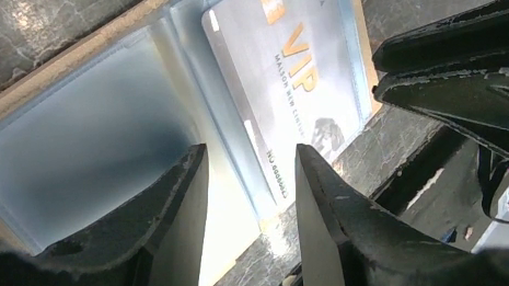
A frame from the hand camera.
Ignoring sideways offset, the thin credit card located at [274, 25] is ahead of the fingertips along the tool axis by 4 cm.
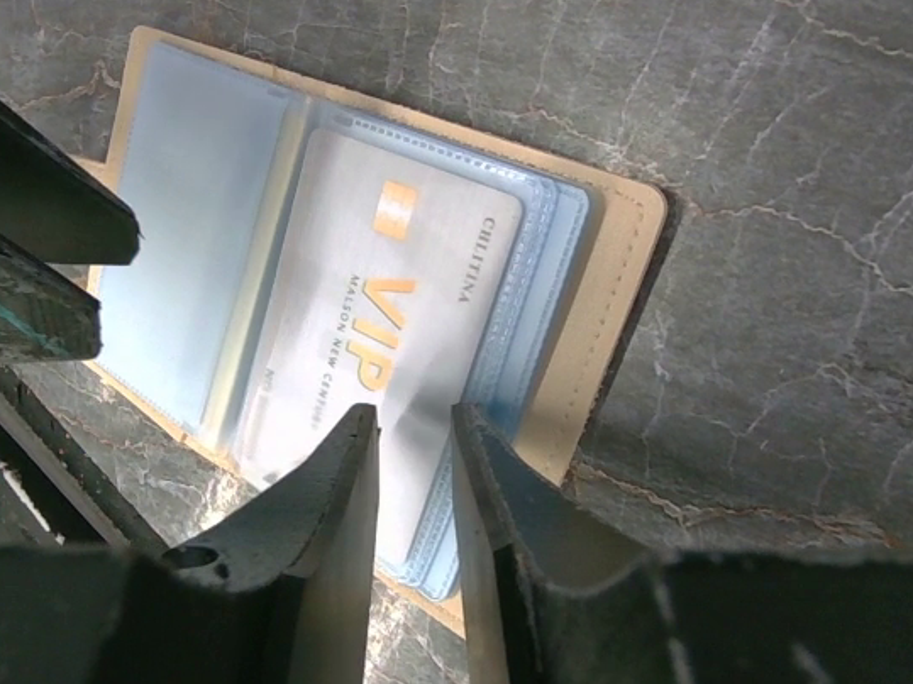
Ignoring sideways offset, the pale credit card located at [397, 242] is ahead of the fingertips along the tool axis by 3 cm.
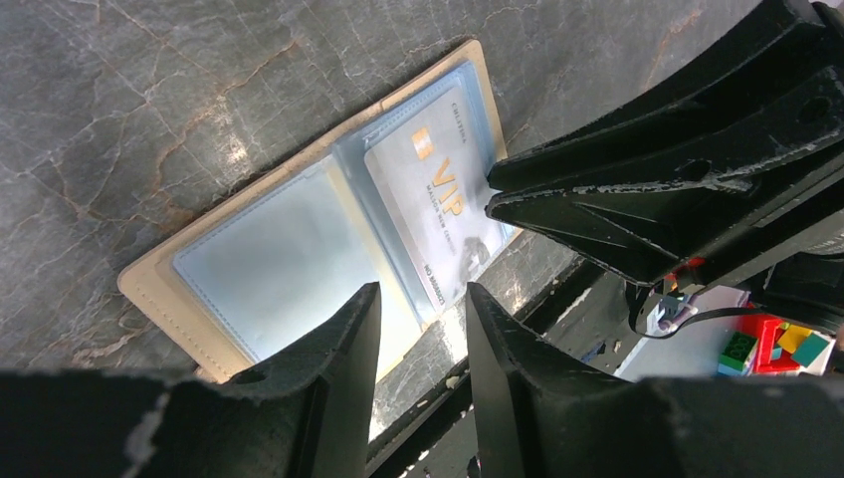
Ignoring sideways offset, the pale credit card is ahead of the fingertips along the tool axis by 6 cm.
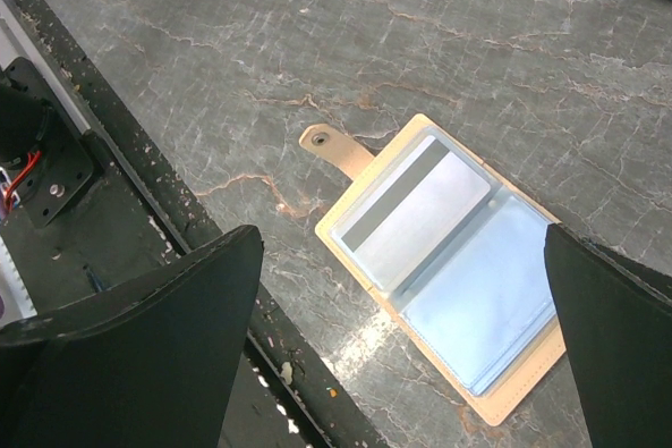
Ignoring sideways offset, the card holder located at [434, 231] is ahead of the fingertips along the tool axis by 7 cm.
